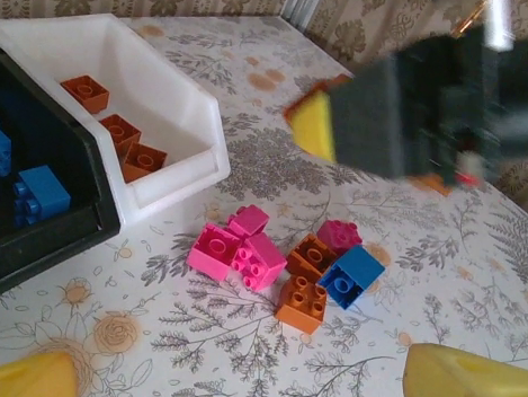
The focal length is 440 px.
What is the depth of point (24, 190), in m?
0.275
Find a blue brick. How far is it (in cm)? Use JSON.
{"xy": [41, 194], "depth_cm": 27.2}
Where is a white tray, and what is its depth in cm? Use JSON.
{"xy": [176, 115], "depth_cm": 38.7}
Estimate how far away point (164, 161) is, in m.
0.375
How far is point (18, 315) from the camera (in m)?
0.266
